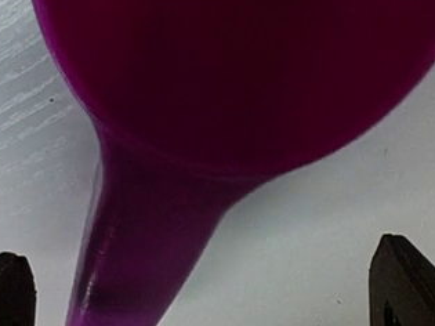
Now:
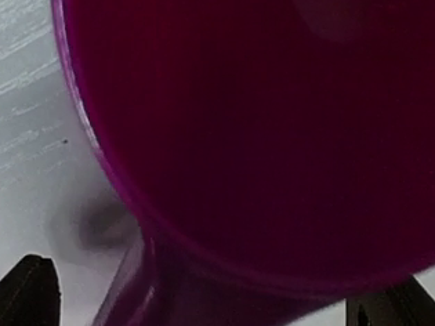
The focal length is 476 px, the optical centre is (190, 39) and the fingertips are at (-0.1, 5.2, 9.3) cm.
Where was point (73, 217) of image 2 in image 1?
[68, 175]
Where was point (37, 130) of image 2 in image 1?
[29, 91]
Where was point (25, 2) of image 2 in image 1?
out of view
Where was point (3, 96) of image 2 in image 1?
out of view
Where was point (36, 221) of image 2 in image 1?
[34, 177]
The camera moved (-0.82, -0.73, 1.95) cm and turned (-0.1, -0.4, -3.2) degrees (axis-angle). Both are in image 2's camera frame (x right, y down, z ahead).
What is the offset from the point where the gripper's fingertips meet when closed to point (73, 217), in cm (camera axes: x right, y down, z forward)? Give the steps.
Match in image 1: (68, 175)
Lens distortion: too large to triangulate
Depth ≈ 9.4 cm
Right of the camera ≈ -2.5 cm
Down from the camera ≈ 3.8 cm
From the fingertips = (right, down, depth) - fingertips = (-2.5, 3.8, 9.4) - (-0.1, 5.2, 9.3) = (-2.4, -1.4, 0.1) cm
Would closing now pinch that exact spot? maybe
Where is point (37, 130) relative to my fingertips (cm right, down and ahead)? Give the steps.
Match in image 1: (29, 91)
Lens distortion: noticeable, but triangulation still works here
Without the rotation = (29, 91) rotated by (0.1, 0.4, 3.2) degrees = (30, 81)
Shift in y = 81 - 130 = -49 px
Pixels from centre = 81 - 39 = 42 px
Depth = (focal length * move down - pixels from centre * move ahead) / shift = (476 * (-0.73) - 42 * 1.95) / (-49) = (-347.48 - 81.9) / (-49) = -429.38 / (-49) = 8.8 cm
Right of the camera ≈ -3.0 cm
Down from the camera ≈ 1.8 cm
From the fingertips = (right, down, depth) - fingertips = (-3.0, 1.8, 8.8) - (-0.1, 5.2, 9.3) = (-2.9, -3.4, -0.5) cm
Would closing now pinch that exact spot? no
